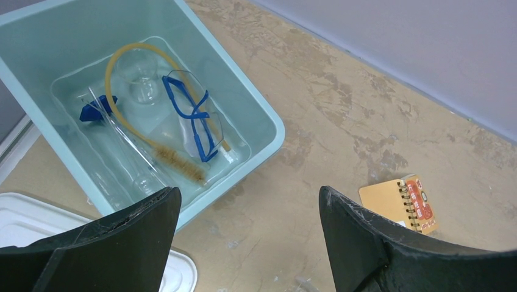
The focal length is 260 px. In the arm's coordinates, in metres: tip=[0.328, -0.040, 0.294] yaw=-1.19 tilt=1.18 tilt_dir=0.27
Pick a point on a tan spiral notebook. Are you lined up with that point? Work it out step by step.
Tan spiral notebook: at (395, 198)
Going straight down, the gripper lands at: (209, 222)
Gap right in the picture ≈ 0.329 m
Gap up in the picture ≈ 0.046 m
Picture right, in the arm's axes = (cos(yaw), sin(yaw)) = (cos(-1.19), sin(-1.19)) = (0.372, -0.928)
Picture up, in the arm's axes = (-sin(yaw), cos(yaw)) = (0.928, 0.372)
Move = gap right × picture right + gap up × picture up = 0.329 × (0.372, -0.928) + 0.046 × (0.928, 0.372) = (0.165, -0.288) m
New position = tip + move = (0.328, -0.040) + (0.165, -0.288) = (0.493, -0.328) m
Length of the move = √(0.165² + (-0.288)²) = 0.332 m
Lined up (within 0.02 m)? 0.332 ≥ 0.02, so no
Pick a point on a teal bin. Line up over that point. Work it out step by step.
Teal bin: at (63, 36)
Going straight down, the gripper lands at: (209, 222)
Gap right in the picture ≈ -0.201 m
Gap up in the picture ≈ 0.213 m
Picture right, in the arm's axes = (cos(yaw), sin(yaw)) = (cos(-1.19), sin(-1.19)) = (0.372, -0.928)
Picture up, in the arm's axes = (-sin(yaw), cos(yaw)) = (0.928, 0.372)
Move = gap right × picture right + gap up × picture up = -0.201 × (0.372, -0.928) + 0.213 × (0.928, 0.372) = (0.123, 0.266) m
New position = tip + move = (0.328, -0.040) + (0.123, 0.266) = (0.451, 0.226) m
Length of the move = √(0.123² + 0.266²) = 0.293 m
Lined up already (within 0.02 m)? 0.293 ≥ 0.02, so no
